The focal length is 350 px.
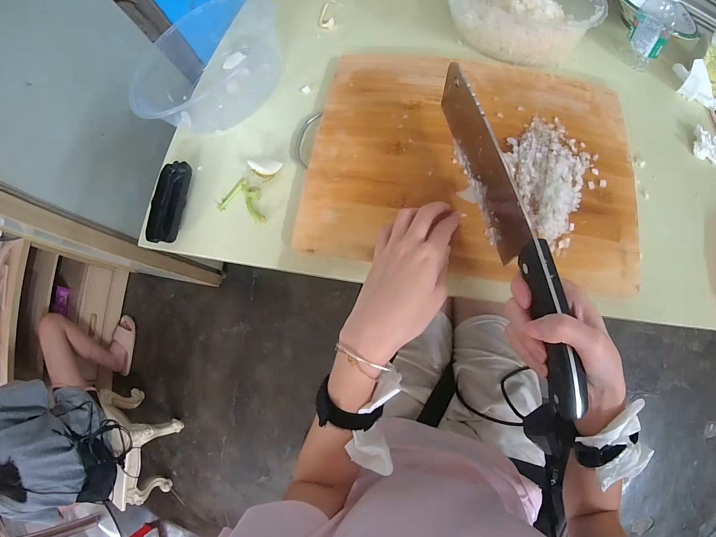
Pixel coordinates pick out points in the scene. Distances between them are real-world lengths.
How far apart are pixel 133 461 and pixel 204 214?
100.2 centimetres

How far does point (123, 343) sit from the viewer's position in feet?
3.992

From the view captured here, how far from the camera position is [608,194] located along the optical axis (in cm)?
30.3

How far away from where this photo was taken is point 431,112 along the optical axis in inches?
14.10

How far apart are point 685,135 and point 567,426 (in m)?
0.450

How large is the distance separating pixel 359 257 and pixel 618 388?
268mm

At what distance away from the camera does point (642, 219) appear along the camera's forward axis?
297mm

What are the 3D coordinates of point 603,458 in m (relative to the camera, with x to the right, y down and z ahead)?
(0.213, 0.167, 0.211)

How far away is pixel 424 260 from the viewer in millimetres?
264

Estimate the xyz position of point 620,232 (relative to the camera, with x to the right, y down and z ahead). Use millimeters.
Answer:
(282, -39, 293)

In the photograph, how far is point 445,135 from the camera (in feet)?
1.148

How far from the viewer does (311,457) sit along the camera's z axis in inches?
11.56

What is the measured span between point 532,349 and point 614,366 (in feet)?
0.217

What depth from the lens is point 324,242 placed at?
1.159 ft

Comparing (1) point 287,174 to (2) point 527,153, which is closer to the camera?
(2) point 527,153

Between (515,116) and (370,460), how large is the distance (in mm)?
386

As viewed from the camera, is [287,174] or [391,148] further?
[287,174]

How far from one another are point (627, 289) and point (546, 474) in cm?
29.8

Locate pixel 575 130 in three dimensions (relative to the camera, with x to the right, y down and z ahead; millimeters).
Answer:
(252, -161, 322)

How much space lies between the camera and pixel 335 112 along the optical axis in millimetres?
382
